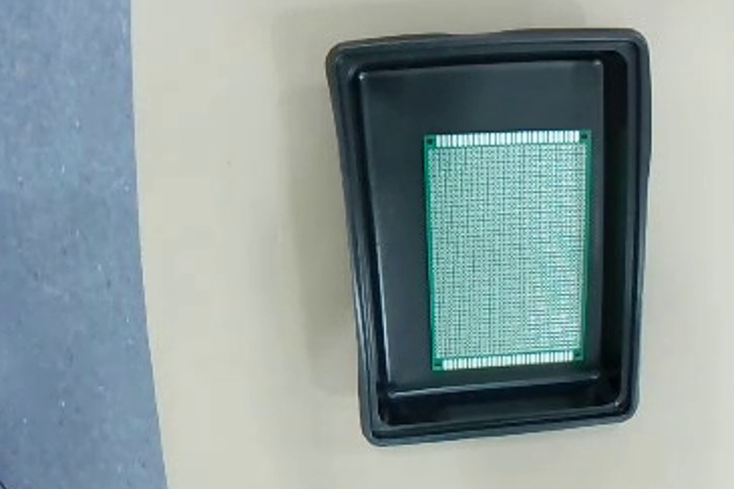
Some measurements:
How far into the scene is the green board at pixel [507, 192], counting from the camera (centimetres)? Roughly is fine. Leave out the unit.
34
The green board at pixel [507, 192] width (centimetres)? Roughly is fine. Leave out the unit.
8
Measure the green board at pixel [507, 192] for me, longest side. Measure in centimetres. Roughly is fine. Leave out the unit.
12
